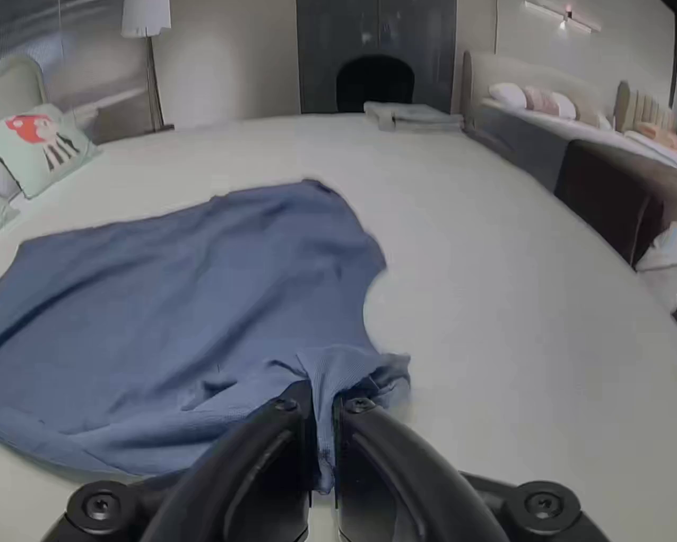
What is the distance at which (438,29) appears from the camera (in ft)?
6.78

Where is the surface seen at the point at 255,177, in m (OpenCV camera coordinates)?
(-0.165, -0.186, 0.570)

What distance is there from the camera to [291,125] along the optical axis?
3.185 ft

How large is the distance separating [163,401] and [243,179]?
46.4 cm

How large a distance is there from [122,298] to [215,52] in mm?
2737

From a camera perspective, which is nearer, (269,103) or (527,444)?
(527,444)

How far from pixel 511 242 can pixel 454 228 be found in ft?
0.29

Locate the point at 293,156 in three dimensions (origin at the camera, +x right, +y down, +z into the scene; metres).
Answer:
(-0.107, -0.270, 0.673)

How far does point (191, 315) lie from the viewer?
0.28 m

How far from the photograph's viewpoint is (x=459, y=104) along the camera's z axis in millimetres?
2519

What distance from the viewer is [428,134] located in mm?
873

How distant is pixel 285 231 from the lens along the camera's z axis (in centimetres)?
38.5

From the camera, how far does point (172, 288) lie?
311 mm

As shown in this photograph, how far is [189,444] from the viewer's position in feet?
0.55

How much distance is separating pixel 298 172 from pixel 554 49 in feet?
11.41

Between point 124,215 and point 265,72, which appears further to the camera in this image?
point 265,72

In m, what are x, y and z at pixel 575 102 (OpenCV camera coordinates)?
(2.303, -1.567, 1.997)

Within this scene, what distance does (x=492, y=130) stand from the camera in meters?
2.09

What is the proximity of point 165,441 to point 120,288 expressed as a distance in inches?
9.07

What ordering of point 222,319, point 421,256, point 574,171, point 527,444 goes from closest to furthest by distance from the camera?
point 527,444 < point 222,319 < point 421,256 < point 574,171

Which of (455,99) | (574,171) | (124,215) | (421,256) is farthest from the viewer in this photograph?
(455,99)

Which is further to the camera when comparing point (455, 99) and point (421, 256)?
point (455, 99)

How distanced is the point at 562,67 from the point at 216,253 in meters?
3.81
